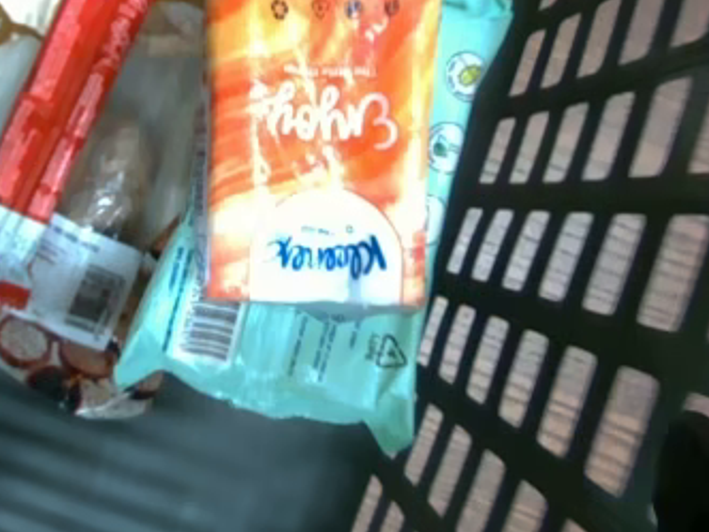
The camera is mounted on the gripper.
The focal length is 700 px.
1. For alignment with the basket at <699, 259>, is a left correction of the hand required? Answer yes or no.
no
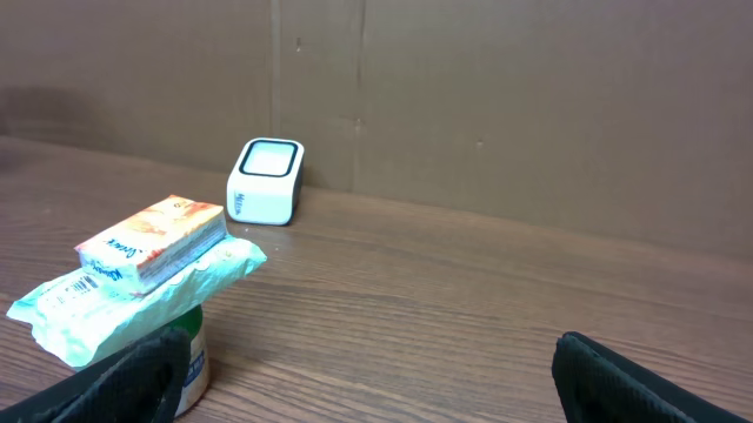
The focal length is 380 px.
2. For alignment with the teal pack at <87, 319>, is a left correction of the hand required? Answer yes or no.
yes
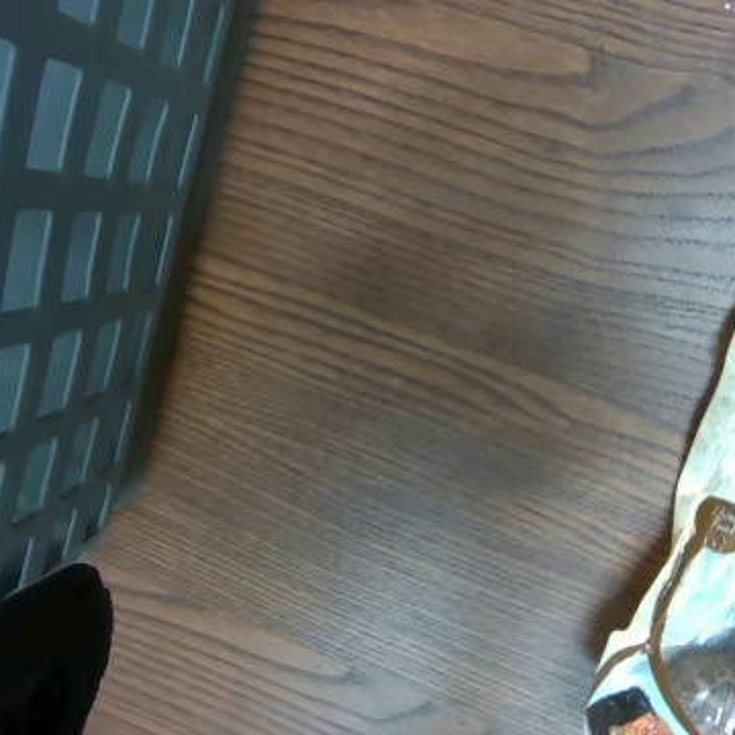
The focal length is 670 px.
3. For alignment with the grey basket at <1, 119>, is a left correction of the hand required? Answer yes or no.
yes
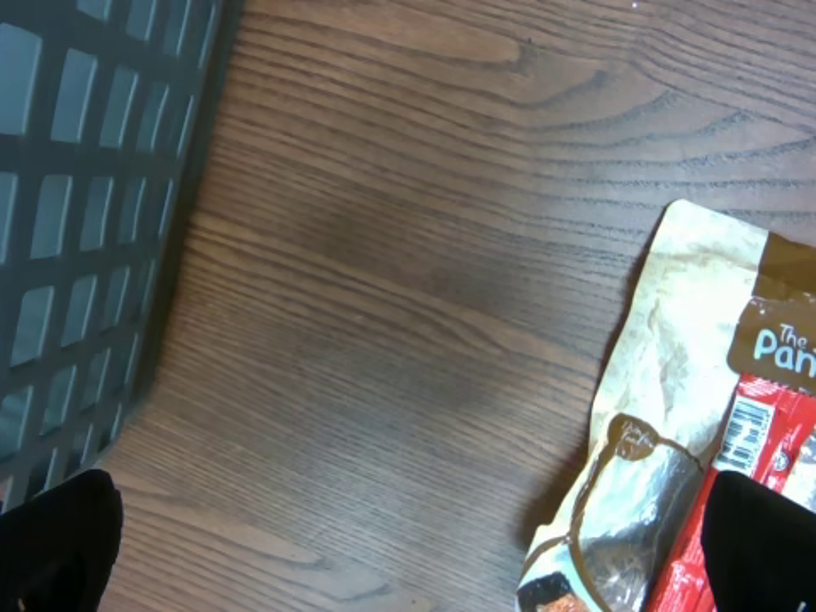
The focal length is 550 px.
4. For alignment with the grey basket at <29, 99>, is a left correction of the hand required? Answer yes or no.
yes
